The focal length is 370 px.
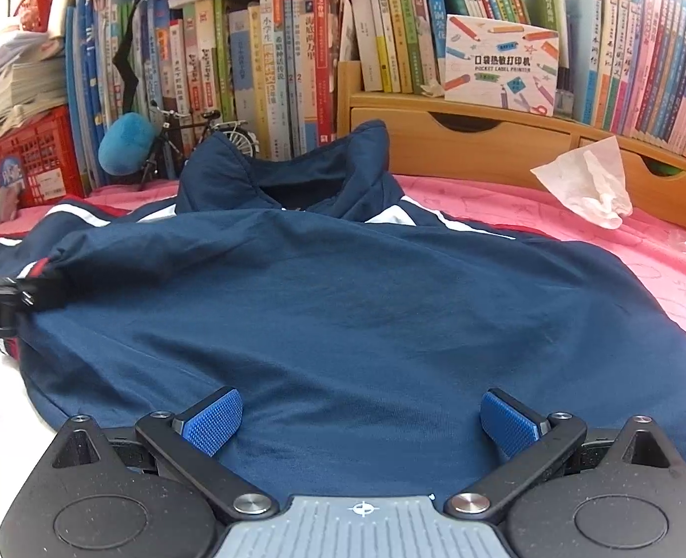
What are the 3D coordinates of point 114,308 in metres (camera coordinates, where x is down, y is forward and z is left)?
(0.014, 0.180, 0.128)

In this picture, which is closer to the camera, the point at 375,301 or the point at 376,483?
the point at 376,483

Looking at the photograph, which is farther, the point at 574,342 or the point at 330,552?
the point at 574,342

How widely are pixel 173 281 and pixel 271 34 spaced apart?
32.0 centimetres

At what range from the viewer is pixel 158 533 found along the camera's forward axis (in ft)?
0.135

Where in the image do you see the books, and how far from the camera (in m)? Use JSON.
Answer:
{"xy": [276, 64], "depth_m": 0.365}

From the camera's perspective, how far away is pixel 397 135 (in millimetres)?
354

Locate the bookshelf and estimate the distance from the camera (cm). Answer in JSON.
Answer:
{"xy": [504, 129], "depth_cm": 32.8}

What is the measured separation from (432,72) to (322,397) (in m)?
0.377

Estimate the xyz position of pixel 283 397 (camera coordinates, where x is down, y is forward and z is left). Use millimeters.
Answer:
(48, 147, 25)

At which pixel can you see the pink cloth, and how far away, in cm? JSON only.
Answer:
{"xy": [677, 263], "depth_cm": 24.3}

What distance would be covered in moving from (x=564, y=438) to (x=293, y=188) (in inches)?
11.36

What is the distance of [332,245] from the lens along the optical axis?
0.665 feet

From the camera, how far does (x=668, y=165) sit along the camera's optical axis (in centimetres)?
29.3

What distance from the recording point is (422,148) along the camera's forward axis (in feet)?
1.164

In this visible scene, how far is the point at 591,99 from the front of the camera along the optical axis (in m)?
0.306

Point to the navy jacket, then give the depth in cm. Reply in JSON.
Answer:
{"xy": [355, 303], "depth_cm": 18.6}

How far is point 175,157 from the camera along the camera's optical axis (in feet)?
1.345

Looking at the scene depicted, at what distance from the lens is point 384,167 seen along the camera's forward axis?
0.847 ft

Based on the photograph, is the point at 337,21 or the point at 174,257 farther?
the point at 337,21

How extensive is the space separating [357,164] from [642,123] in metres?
0.367
